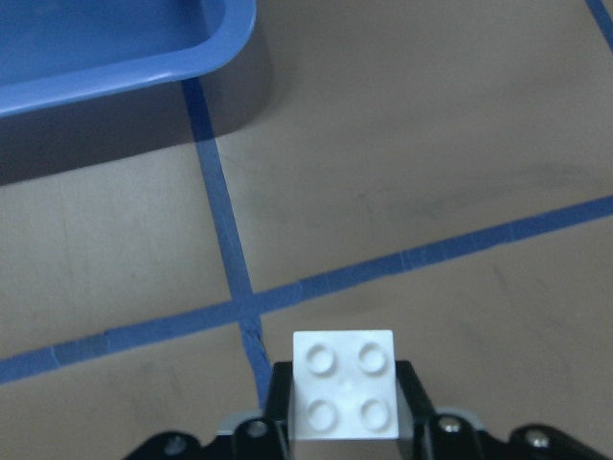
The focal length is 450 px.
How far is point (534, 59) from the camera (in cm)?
24.7
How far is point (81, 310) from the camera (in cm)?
19.7
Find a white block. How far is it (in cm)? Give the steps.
Position in the image: (343, 368)
Endpoints: (344, 330), (345, 438)
Span in pixels = sqrt((345 - 344)^2 + (438 - 330)^2) = 108 px
Real span: about 3.2 cm
Depth = focal length * real span / span in pixels = 450 * 3.2 / 108 = 13.3 cm
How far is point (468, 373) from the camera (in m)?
0.20
